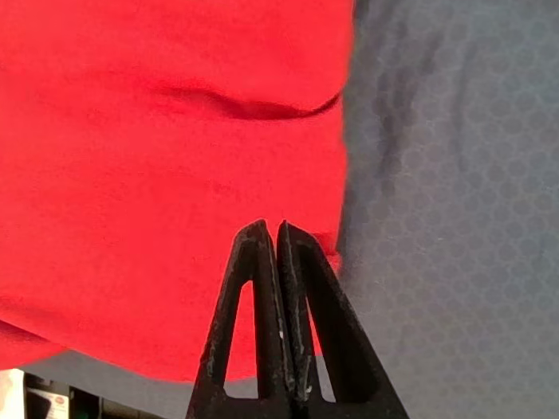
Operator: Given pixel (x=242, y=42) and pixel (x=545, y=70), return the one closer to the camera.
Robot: Pixel (x=242, y=42)
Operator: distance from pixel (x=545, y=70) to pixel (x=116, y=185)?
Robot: 14.8 cm
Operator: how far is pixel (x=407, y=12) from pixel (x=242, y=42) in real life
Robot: 6.2 cm
